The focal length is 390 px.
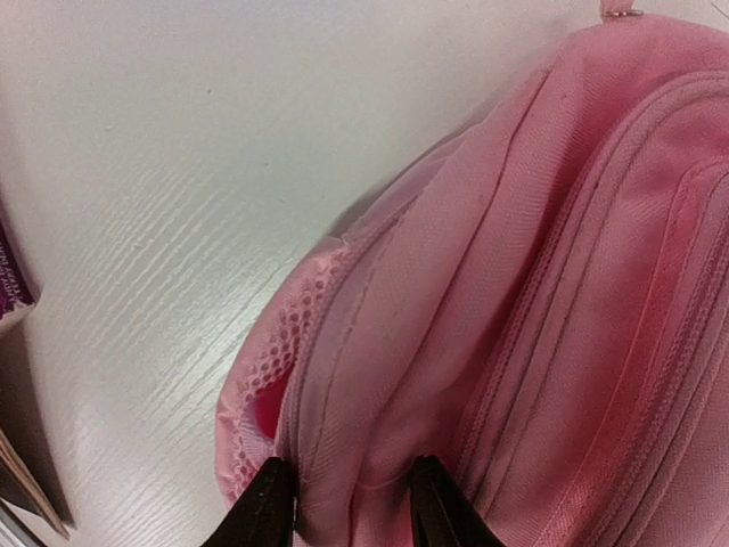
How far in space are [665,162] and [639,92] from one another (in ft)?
0.080

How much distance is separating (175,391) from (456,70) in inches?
7.07

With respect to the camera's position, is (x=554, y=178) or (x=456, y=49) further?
(x=456, y=49)

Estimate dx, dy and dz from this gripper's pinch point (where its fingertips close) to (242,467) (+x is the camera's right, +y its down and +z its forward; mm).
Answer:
(-36, 6, 10)

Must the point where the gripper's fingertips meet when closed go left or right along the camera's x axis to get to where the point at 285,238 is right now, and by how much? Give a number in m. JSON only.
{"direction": "left", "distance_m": 0.029}

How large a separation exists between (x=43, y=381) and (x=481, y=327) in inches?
8.41

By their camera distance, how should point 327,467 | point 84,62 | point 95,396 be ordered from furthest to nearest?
point 95,396 → point 84,62 → point 327,467

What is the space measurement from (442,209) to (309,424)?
55 millimetres

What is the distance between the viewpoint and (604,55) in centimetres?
9.1

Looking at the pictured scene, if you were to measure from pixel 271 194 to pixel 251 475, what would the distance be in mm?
99

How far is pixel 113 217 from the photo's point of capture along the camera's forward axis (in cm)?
14.5

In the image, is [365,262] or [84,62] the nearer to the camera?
[365,262]

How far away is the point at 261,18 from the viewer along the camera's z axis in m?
0.132

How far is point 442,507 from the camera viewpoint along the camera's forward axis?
7.2 cm

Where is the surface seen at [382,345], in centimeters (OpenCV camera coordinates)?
(0.5, 1.5, 8.1)

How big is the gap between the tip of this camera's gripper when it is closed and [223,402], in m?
0.046

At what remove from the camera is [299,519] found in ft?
0.266

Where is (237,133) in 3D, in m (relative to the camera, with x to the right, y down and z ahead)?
(-0.046, -0.054, 0.140)

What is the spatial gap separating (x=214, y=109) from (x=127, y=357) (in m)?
0.115

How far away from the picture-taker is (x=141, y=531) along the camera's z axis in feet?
0.576

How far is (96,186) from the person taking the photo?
14.3 centimetres

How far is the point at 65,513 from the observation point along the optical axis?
176 millimetres

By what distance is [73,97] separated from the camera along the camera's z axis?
135 mm

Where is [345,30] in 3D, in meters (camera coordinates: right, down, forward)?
(-0.004, -0.095, 0.133)

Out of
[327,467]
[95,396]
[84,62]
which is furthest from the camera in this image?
[95,396]

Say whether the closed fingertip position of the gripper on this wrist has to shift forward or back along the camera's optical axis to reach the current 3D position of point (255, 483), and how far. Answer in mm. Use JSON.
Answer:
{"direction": "back", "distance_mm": 18}

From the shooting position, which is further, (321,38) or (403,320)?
(321,38)
